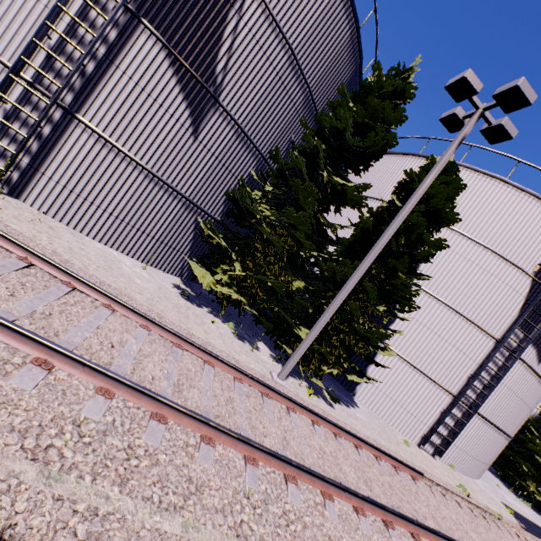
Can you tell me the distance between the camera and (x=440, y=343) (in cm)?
1212

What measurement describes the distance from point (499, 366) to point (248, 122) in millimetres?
14789

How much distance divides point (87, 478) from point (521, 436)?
26.1 metres

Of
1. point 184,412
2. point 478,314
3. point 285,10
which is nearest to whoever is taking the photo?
point 184,412

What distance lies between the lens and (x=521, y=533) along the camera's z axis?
9617 mm

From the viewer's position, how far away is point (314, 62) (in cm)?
1004

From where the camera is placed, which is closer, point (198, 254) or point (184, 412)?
point (184, 412)

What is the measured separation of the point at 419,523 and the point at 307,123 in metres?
11.9

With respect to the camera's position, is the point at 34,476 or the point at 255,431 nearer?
the point at 34,476

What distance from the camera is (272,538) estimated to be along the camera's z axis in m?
3.32

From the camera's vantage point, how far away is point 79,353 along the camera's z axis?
3.75 metres

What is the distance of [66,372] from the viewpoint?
3.34 metres

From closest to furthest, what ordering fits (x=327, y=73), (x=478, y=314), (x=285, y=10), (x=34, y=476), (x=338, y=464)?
(x=34, y=476)
(x=338, y=464)
(x=285, y=10)
(x=327, y=73)
(x=478, y=314)

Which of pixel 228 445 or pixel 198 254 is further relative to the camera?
pixel 198 254

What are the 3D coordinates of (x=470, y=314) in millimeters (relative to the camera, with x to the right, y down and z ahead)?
(8892, 1974, 12031)

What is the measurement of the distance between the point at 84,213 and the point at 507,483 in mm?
29656

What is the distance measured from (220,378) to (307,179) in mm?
7109

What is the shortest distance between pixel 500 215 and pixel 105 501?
630 inches

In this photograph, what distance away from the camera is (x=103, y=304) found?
5102mm

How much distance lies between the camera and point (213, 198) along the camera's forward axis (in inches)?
400

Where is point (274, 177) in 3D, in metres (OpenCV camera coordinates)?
(0.16, -3.89, 11.27)

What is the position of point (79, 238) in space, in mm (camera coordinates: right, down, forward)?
(-5530, -920, 7848)

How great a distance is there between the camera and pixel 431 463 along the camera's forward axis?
11.1 meters
